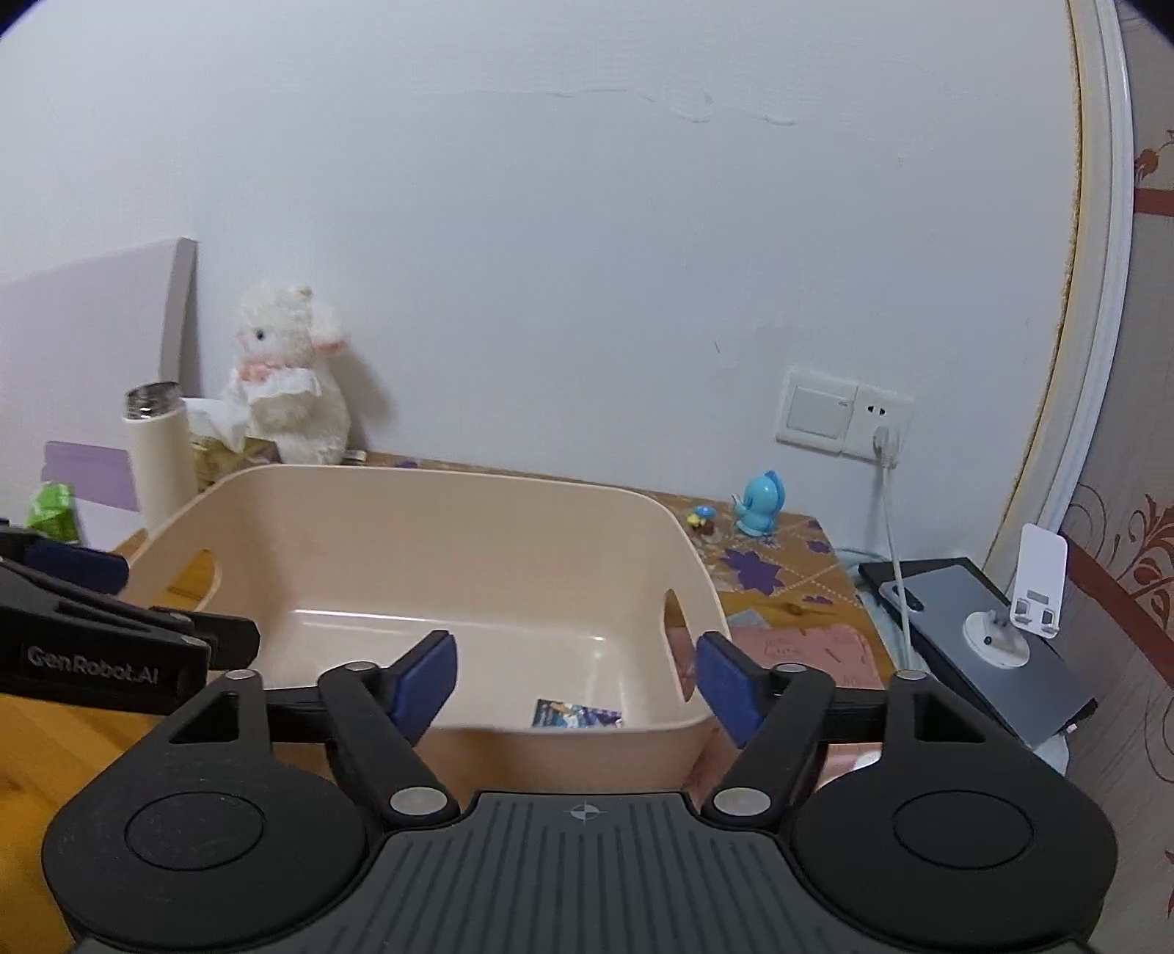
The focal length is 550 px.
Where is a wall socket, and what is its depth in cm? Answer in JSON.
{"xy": [873, 422], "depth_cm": 58.3}
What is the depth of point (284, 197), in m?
0.504
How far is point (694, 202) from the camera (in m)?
0.497
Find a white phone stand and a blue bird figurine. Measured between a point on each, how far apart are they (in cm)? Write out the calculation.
White phone stand: at (1024, 610), depth ≈ 41.3 cm
Blue bird figurine: at (760, 507), depth ≈ 55.5 cm
Difference in the image plane ≈ 27.6 cm
Depth difference = 55.5 - 41.3 = 14.2 cm
Total distance = sqrt(difference in the image plane^2 + depth difference^2) = sqrt(27.6^2 + 14.2^2) = 31.0 cm
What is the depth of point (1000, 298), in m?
0.493
